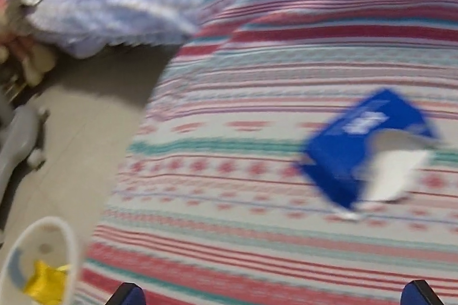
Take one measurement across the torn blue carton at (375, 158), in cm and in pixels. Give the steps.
Real size ≈ 7.6 cm
Edge pixels: (341, 115), (403, 193)
Size in pixels = √((403 − 341)² + (193 − 115)²) = 100 px
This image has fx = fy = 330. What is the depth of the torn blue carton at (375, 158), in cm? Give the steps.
Depth = focal length × real size ÷ size in pixels = 330 × 7.6 ÷ 100 = 25.1 cm
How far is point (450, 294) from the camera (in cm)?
18.2
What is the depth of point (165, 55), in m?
1.141
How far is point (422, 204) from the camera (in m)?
0.219
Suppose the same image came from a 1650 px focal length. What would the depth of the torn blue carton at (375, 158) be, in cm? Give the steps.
Depth = focal length × real size ÷ size in pixels = 1650 × 7.6 ÷ 100 = 125.4 cm
